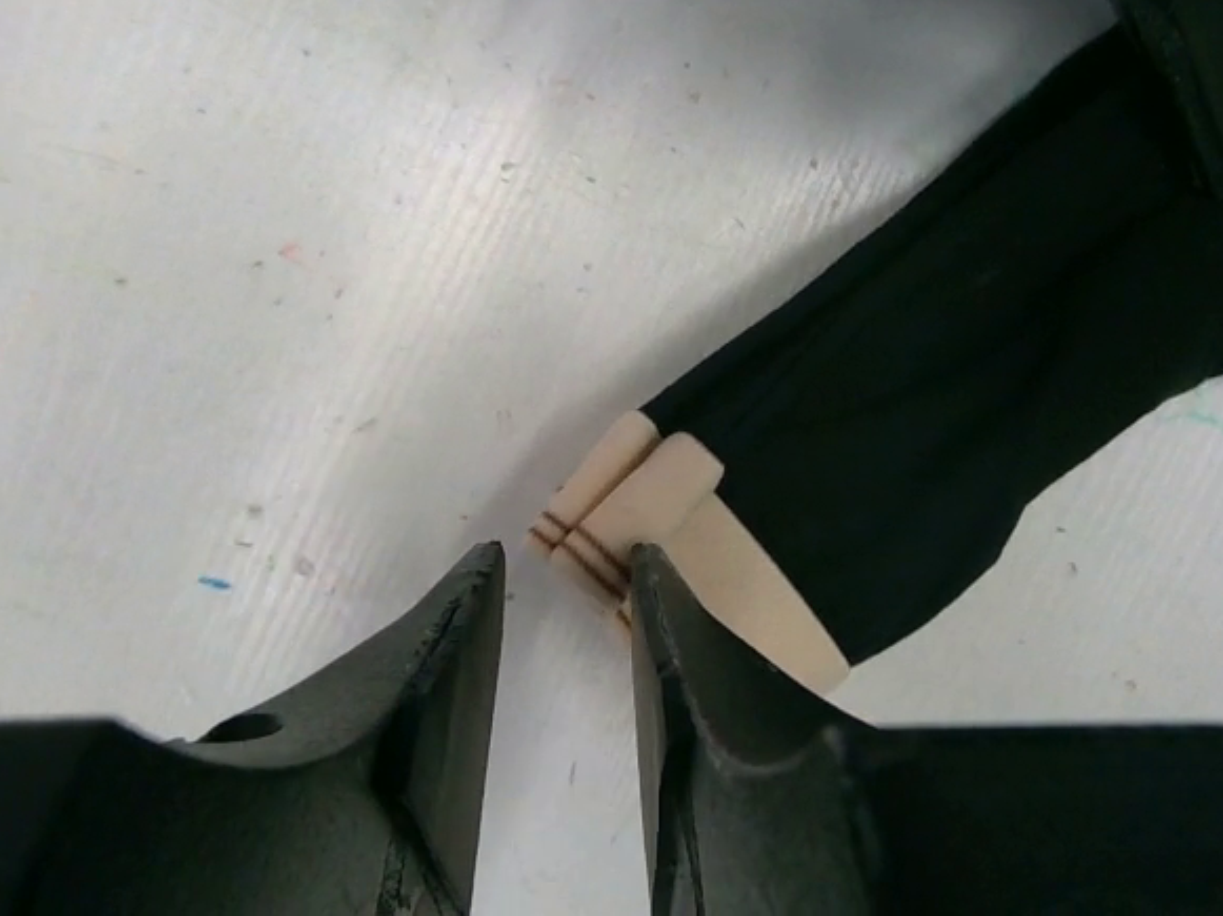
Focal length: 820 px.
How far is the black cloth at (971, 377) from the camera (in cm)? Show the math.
Real size ~ 13.2 cm
Opposite edges: (765, 547), (1201, 189)
Size in the image = sqrt((1201 - 765)**2 + (547 - 189)**2) = 564 px
Depth = focal length * real size / size in the image = 820 * 13.2 / 564 = 19.2 cm
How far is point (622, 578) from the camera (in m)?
0.172
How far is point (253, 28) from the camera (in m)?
0.167
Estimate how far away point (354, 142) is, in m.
0.172
